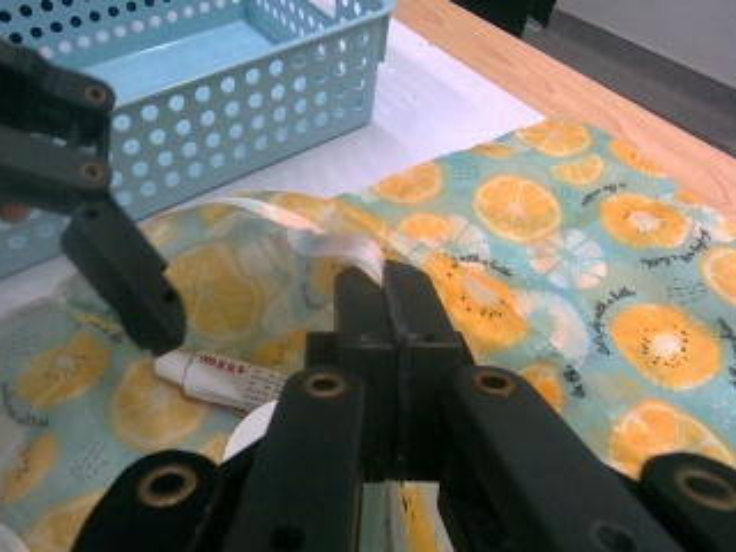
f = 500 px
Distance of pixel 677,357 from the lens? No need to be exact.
Somewhere near 25cm.
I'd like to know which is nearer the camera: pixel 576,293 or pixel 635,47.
It's pixel 576,293.
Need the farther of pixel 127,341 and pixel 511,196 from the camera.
Pixel 511,196, by depth.
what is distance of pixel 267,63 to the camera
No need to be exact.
Roughly 27cm from the viewpoint.
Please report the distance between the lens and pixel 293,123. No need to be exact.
Maybe 31cm.
